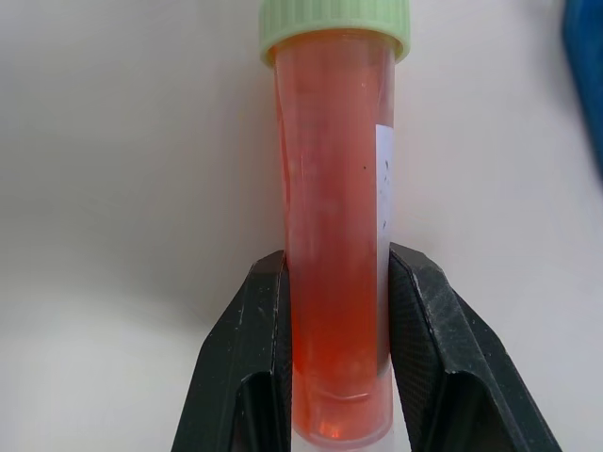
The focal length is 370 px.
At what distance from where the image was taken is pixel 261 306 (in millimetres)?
71

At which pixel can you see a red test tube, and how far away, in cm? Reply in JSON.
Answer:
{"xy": [334, 206], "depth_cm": 7.6}

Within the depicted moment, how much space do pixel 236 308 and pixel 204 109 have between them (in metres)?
0.055

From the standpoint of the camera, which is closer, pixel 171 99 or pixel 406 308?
pixel 406 308

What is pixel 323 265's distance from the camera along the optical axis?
0.257 feet

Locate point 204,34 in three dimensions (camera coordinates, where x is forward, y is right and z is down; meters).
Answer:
(0.096, -0.026, -0.051)

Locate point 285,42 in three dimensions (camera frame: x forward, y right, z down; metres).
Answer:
(0.074, -0.003, -0.037)

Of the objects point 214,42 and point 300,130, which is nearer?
point 300,130

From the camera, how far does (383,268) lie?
0.081m

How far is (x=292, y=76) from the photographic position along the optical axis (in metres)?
0.075

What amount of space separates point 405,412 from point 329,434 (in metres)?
0.023

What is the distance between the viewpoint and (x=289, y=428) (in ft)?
0.234

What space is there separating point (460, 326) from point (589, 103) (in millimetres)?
95

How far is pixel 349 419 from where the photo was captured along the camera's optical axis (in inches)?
3.42

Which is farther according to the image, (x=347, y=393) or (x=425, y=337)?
(x=347, y=393)

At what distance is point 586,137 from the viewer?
0.118 metres

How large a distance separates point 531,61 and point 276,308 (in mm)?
114

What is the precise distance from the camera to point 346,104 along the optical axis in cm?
7.3
